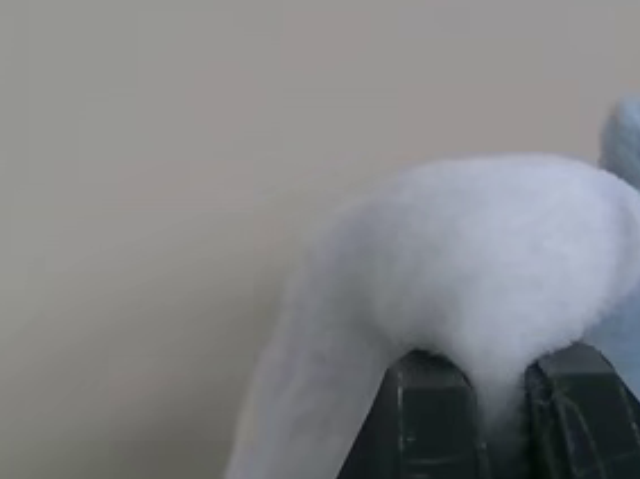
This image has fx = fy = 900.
Which lies at a shorter distance from the camera: pixel (451, 193) or pixel (589, 466)?
pixel (589, 466)

How far does pixel (376, 326) sit from pixel (491, 199)? Answer in cm. Round it.
about 2 cm

depth of pixel (376, 326)
Answer in cm. Round it.
about 9 cm

Please tell me the depth of pixel (629, 109) as seen from the camera. Answer in cm. Round it.
about 11 cm

If you stretched a string from pixel (589, 466) straight to pixel (559, 242), how long would it be? Answer in cm. Round it.
about 3 cm

How far into the scene is pixel (559, 242), counting from the camera? Answer in cm. Round it.
about 9 cm

Less than 20 cm between the lens and pixel (491, 199)? Yes or no?
yes

